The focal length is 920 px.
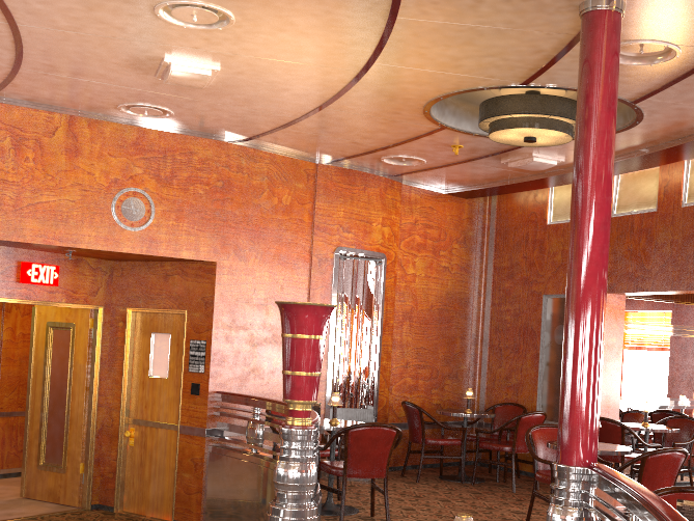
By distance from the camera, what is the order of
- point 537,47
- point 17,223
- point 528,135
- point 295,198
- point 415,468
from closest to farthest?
1. point 537,47
2. point 528,135
3. point 17,223
4. point 295,198
5. point 415,468

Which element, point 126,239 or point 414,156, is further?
point 414,156

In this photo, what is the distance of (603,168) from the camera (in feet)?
15.1

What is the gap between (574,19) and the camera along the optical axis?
500cm

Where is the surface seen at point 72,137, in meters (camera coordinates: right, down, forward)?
(-2.30, -1.02, 7.95)

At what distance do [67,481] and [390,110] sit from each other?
16.2ft

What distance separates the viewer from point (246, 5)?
5188 millimetres

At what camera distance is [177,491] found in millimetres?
8486

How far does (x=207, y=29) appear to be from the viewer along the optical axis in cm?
561

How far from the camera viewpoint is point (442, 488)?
895 cm

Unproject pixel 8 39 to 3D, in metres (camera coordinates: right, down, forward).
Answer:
(-2.17, -1.41, 6.15)

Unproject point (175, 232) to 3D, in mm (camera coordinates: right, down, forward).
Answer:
(-1522, -239, 8328)

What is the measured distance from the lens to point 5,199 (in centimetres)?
767

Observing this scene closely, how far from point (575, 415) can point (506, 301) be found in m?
6.27

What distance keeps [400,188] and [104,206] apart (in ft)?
11.1

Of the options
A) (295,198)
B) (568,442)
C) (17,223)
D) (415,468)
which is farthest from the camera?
(415,468)

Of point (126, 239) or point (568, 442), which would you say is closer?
point (568, 442)

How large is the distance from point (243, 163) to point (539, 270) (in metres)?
3.67

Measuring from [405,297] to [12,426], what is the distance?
4.74 metres

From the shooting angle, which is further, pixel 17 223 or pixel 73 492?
pixel 73 492

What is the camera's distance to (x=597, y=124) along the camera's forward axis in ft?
15.2

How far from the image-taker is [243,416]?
808 centimetres

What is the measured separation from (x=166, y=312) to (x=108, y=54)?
3.13 meters
